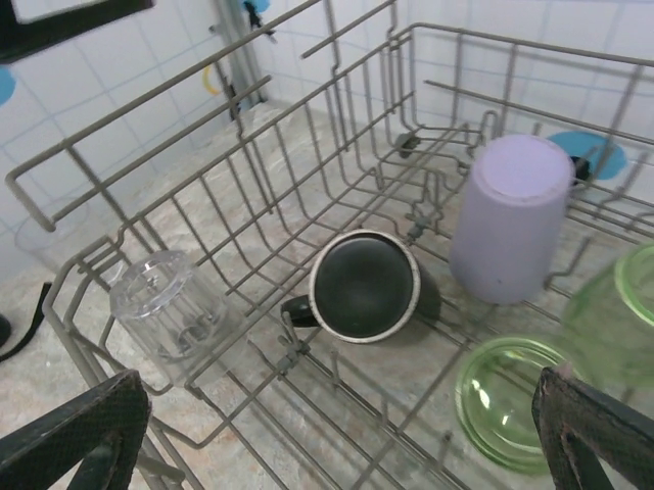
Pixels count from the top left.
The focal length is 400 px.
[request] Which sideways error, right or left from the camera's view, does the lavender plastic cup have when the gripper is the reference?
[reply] right
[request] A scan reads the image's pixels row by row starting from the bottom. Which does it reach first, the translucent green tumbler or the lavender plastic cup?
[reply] the translucent green tumbler
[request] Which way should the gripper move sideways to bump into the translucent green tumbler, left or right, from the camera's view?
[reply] right
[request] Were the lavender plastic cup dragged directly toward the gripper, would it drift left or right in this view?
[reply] left
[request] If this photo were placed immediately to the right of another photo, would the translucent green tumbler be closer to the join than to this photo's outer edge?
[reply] no
